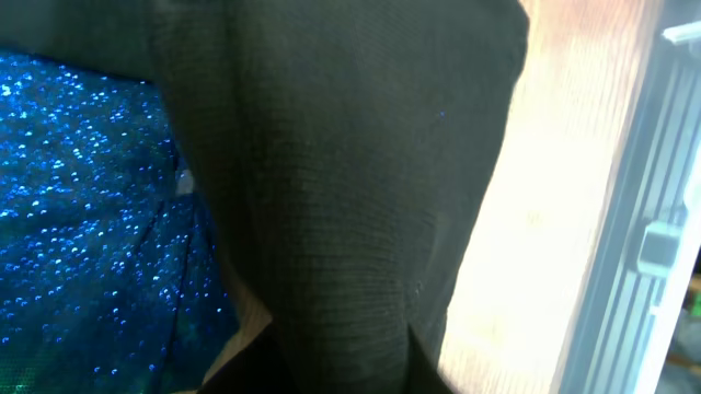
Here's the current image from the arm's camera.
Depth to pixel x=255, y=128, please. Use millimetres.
About 72 millimetres.

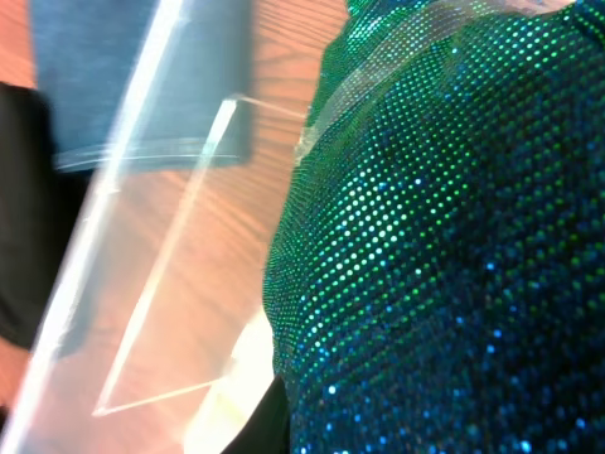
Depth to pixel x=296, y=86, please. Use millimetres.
About 281 millimetres.

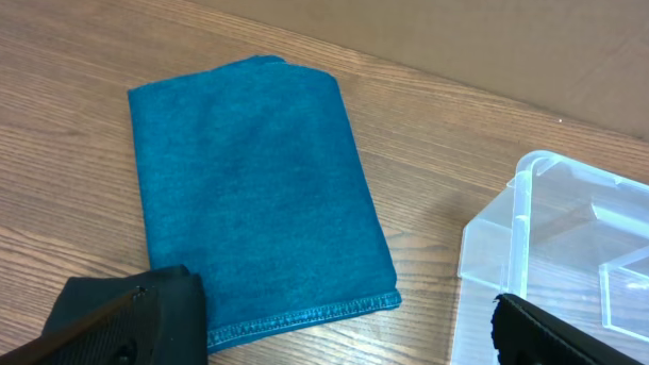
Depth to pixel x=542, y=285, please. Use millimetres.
About 390 millimetres.

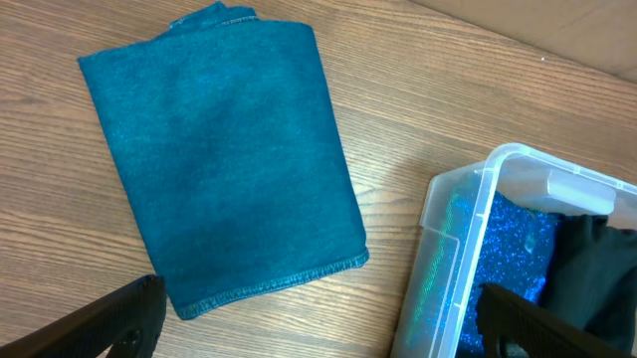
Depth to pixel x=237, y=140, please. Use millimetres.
About 323 millimetres.

